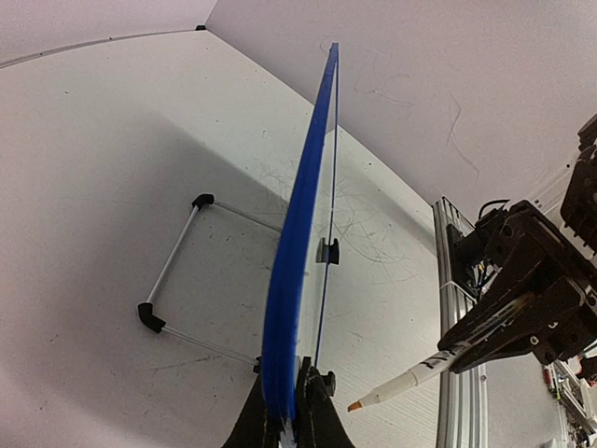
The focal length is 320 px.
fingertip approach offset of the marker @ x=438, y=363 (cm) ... 2.8
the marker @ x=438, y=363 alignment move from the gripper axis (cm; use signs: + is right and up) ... (+7.2, -3.5)
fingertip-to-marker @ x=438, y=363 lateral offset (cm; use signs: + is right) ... +7.2
